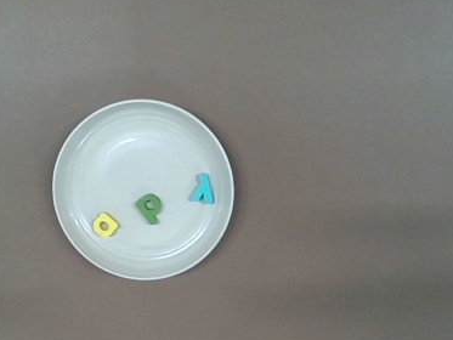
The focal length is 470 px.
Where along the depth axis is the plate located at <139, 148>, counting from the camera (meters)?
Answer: About 0.519 m.
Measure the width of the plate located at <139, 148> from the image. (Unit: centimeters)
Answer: About 19.7 cm.
